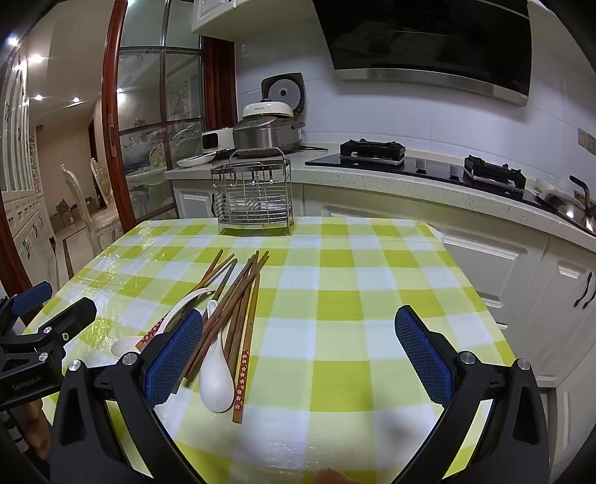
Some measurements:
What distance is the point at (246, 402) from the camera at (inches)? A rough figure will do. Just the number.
7
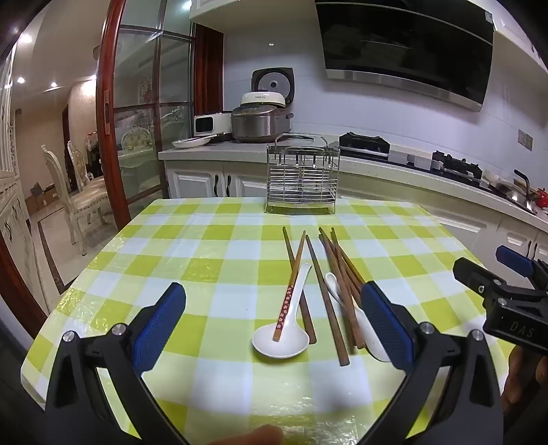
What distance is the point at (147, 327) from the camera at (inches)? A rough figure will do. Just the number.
3
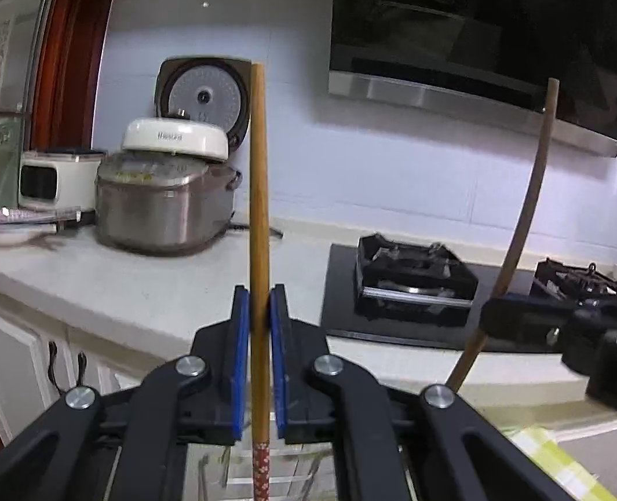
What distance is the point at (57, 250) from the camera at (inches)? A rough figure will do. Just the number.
22
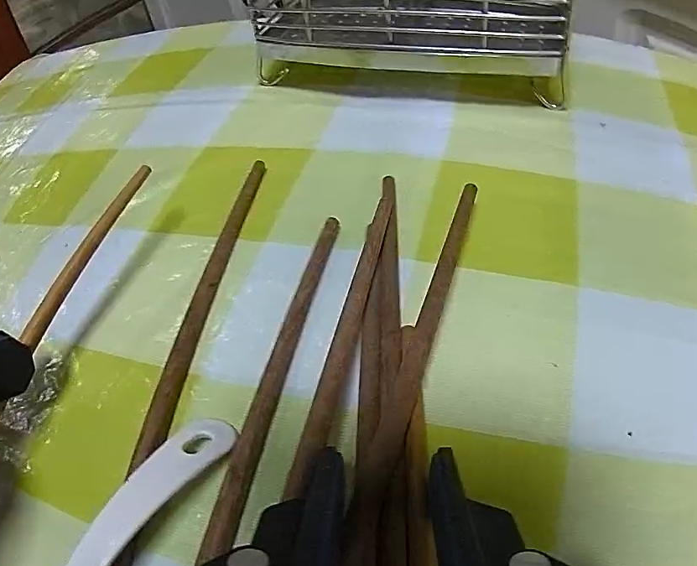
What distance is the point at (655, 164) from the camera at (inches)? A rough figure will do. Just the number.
8
